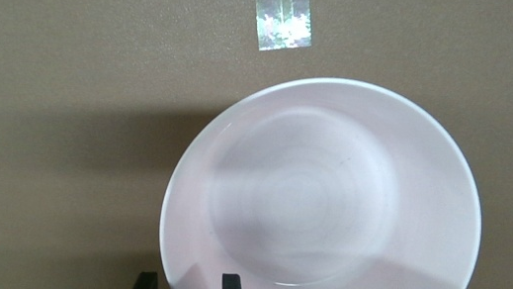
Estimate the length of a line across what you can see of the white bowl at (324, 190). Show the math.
Actual span ≈ 11.9 cm
Opposite edges: (164, 201), (480, 234)
Apparent span = sqrt((480 - 164)^2 + (234 - 201)^2) = 318 px
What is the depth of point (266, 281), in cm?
19.5
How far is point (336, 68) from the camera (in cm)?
17.7
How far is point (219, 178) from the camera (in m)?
0.19
